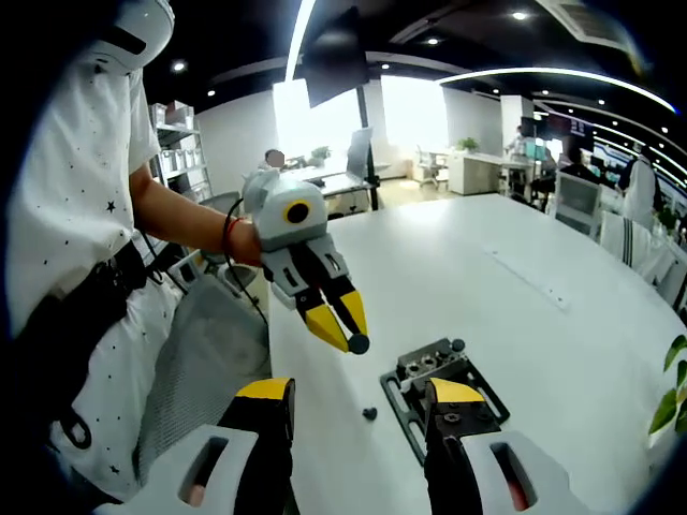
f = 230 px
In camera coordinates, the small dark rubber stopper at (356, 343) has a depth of 18.7 cm.
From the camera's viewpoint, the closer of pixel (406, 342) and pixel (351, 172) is pixel (406, 342).
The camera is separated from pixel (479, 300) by 41.8 cm.
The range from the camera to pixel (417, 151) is 410.3 cm.
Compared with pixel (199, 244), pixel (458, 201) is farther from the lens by 69.0 cm.
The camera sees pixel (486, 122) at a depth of 410.4 cm.
